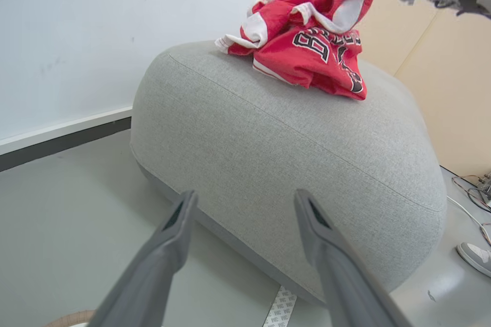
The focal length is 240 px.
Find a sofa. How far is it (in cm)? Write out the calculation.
Position in the image: (289, 153)
Endpoints: (167, 49), (429, 254)
Size in pixels = sqrt((429 - 167)^2 + (254 - 49)^2) = 333 px
Physical size: about 50.8 cm
Distance = focal length * physical size / size in pixels = 240 * 50.8 / 333 = 36.6 cm
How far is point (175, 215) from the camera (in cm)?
9.3
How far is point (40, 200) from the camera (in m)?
0.474
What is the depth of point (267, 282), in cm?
50.9
